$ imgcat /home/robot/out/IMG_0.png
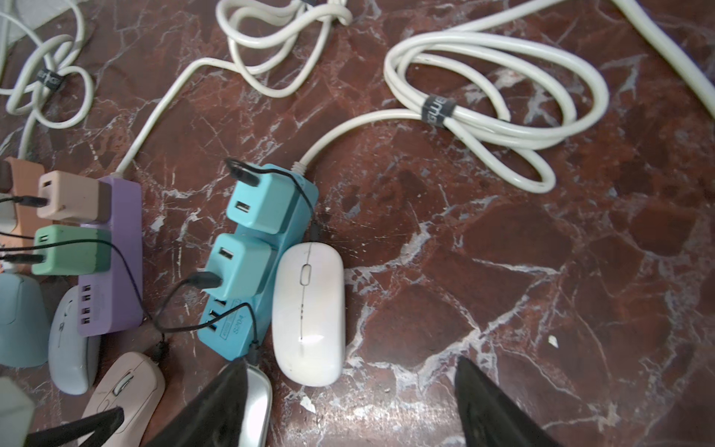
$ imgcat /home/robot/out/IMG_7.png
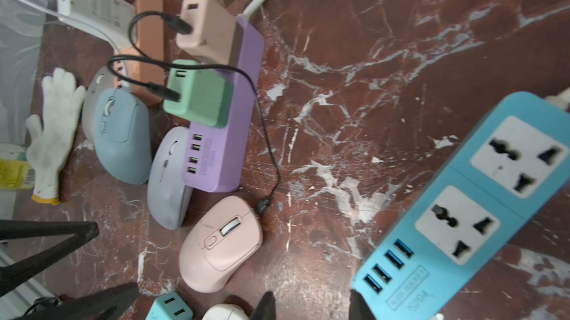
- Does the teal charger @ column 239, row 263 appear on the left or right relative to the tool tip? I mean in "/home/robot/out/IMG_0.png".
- left
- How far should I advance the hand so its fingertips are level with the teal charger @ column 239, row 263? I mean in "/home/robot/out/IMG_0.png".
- 0.081 m
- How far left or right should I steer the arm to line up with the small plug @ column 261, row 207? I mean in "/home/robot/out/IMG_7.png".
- left by 0.049 m
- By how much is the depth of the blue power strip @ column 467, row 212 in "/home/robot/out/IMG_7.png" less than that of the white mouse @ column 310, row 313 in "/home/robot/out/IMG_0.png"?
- 0.054 m
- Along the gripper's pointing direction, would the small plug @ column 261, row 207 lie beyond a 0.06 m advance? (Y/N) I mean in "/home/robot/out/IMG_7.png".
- Y
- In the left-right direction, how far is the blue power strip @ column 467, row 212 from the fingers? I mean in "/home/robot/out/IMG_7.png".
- right by 0.096 m
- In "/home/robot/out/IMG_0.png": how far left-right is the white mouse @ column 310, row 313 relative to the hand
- left by 0.031 m
